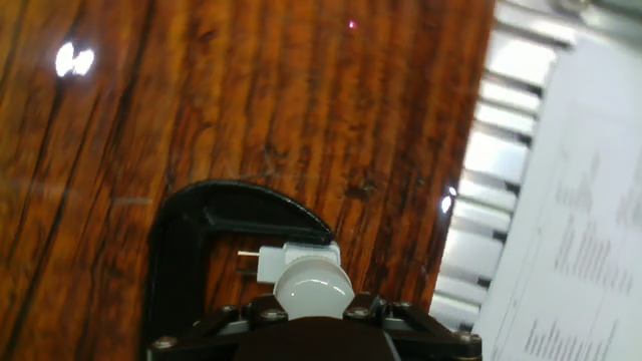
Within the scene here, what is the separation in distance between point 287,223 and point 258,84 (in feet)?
0.366

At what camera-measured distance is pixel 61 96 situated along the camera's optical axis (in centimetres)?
35.6

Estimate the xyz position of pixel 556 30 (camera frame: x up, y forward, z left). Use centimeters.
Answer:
(11.6, 36.4, -18.5)

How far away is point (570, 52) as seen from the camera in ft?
1.194

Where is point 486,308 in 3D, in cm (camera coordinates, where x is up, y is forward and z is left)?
(-10.7, 36.9, -13.1)

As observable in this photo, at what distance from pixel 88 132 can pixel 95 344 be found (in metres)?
0.169

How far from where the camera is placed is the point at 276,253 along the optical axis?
352 mm

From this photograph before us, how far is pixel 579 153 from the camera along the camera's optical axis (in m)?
0.366

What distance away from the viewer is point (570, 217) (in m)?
0.367

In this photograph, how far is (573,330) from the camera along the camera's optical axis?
371 millimetres

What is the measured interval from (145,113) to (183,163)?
0.049m

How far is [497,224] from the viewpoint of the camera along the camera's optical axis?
368 mm

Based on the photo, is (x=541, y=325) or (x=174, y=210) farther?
(x=541, y=325)

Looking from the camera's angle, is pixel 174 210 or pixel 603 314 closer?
pixel 174 210

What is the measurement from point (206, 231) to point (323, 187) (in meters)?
0.098

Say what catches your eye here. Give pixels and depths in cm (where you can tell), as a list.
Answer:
- small white light bulb (313,287)
- black C-clamp (191,250): 35.2 cm
- white socket block (289,258)

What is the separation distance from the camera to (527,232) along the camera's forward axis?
367 millimetres
